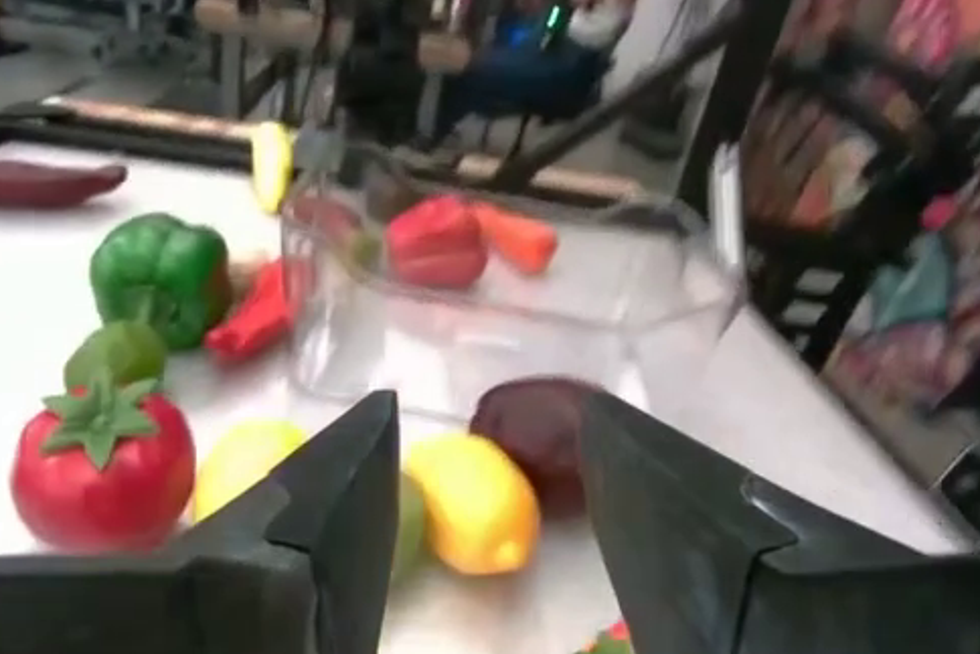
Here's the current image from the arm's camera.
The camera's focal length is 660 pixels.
1. Would 'it's to the left of the yellow fruit at <478, 497>' be a correct hint for locating the red tomato at <92, 509> in this photo?
Options: no | yes
yes
2. Which side edge of the image is the yellow fruit at <478, 497> not nearer to than the red tomato at <92, 509>, right or left?
Options: right | left
left
